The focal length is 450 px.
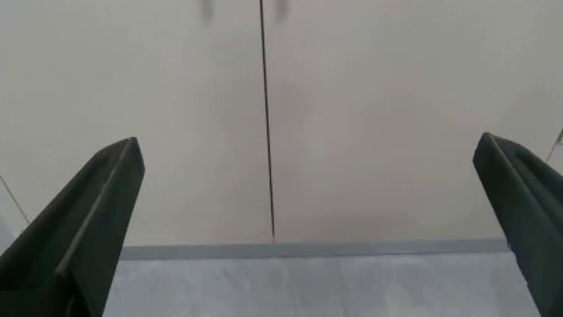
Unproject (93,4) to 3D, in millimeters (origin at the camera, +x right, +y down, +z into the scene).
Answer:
(-211, -173, 503)

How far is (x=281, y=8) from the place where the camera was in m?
0.51

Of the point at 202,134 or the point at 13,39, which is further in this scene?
the point at 202,134

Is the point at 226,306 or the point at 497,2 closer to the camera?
the point at 497,2

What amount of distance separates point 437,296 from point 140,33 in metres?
0.69

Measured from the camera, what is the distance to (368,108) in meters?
0.60

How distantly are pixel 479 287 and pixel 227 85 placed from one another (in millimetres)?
628

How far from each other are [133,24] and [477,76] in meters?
0.42

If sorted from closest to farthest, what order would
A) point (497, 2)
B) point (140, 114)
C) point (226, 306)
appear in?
point (497, 2) → point (140, 114) → point (226, 306)

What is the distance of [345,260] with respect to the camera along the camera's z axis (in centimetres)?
90.7

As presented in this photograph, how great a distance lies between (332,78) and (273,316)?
0.48m

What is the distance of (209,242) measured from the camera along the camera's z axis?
0.80m

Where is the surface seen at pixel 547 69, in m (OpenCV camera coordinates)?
(0.333, -0.111, 0.559)

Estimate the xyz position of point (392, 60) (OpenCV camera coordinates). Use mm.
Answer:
(136, -120, 550)

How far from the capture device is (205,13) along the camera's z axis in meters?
0.51

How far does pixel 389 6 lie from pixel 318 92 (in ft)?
0.44

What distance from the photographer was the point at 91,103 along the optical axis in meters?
0.59

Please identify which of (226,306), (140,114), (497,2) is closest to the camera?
(497,2)

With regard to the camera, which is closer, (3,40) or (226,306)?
(3,40)

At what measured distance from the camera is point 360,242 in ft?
2.89

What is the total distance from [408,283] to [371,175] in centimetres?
30.3

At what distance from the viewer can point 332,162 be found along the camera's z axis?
66.6cm

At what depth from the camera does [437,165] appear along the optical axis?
671mm
